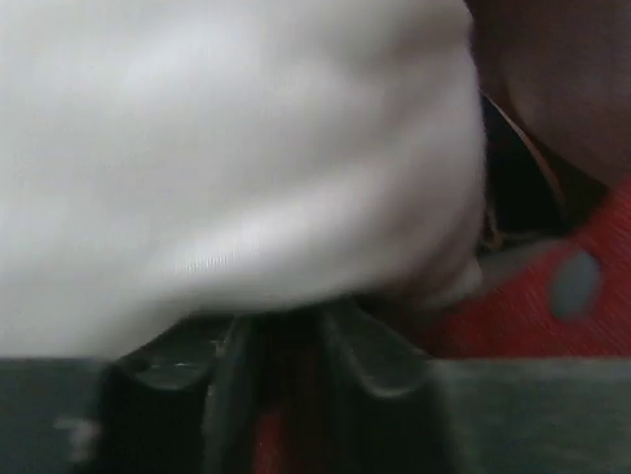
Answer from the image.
Input: How far apart, point to point, are the pillow at <172, 106> and point <307, 263>? Answer in inches. Format: JSON
Output: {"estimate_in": 1.4}
Input: Depth estimate for the pillow at <172, 106>, please. Answer in inches. Format: JSON
Output: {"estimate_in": 3.1}
Input: Say the depth of point <53, 86>. Answer in inches. Format: JSON
Output: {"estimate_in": 3.2}
Input: If you stretched a string from point <323, 162> straight to point <101, 146>, how long would it be? Answer in inches. Format: JSON
Output: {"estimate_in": 1.5}
Input: Tell me the distance between point <53, 86> and point <334, 245>. Answer in inches. Format: JSON
Output: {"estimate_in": 2.1}
Input: Estimate the real-world distance between point <194, 175> and point <104, 145>. Answer in inches. Format: JSON
Output: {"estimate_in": 0.6}
Input: Compute the depth of point <104, 145> in camera coordinates. Answer in inches. Format: JSON
Output: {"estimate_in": 3.2}
Input: Estimate the camera's range to point <334, 245>. Answer in inches. Format: JSON
Output: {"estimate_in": 3.5}
